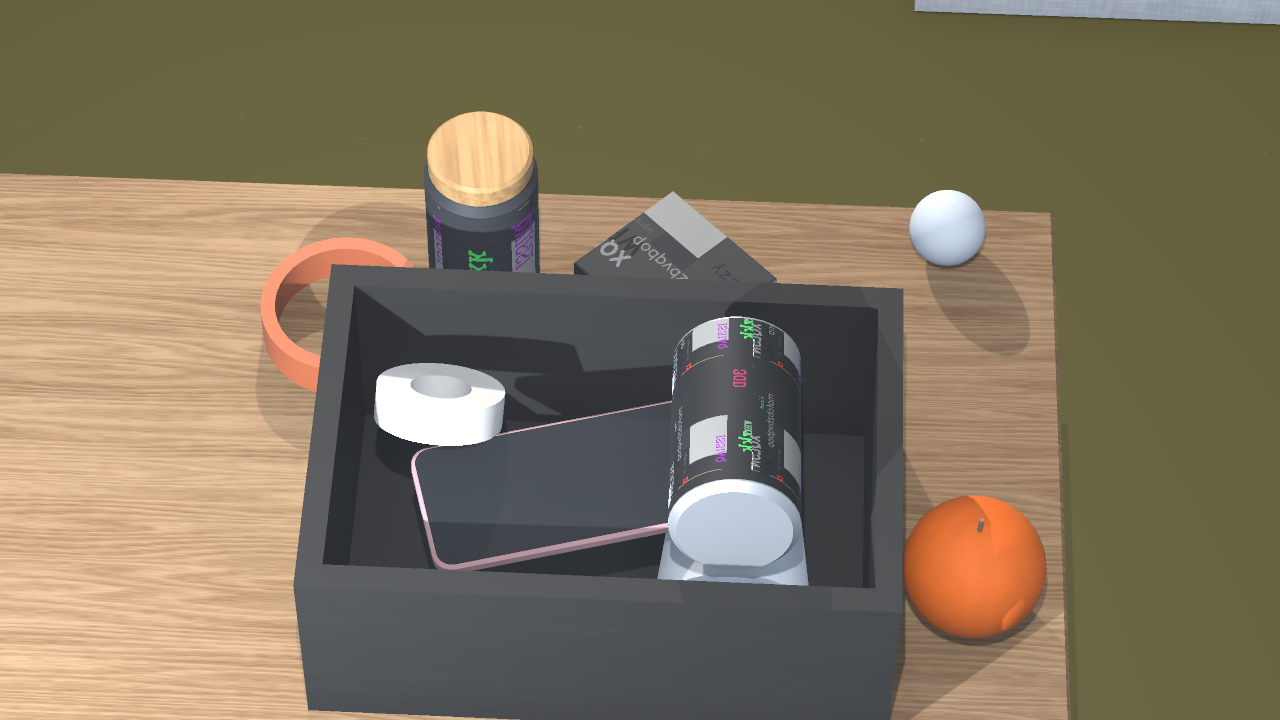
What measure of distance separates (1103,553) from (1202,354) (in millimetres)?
231

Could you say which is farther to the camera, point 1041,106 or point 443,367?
point 1041,106

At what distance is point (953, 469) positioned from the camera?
2.00 m

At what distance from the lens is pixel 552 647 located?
1.85 metres

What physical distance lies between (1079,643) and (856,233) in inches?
39.88

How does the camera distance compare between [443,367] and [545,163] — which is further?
[545,163]

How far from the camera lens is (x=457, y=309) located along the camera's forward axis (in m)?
1.94

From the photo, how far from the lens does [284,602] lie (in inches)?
76.74

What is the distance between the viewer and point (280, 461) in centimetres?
200.2

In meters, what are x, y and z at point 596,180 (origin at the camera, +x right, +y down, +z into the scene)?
(-0.039, -0.162, 3.317)

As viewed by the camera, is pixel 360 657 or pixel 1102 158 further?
pixel 1102 158

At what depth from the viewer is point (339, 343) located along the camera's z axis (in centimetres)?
190.1

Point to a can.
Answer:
[735,444]

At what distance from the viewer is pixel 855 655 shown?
184.2cm

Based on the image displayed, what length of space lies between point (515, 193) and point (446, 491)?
0.18 m

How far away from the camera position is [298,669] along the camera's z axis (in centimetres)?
192.5

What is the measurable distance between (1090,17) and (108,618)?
1.72m

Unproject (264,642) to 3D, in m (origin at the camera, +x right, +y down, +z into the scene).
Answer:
(-0.197, 0.148, 1.934)
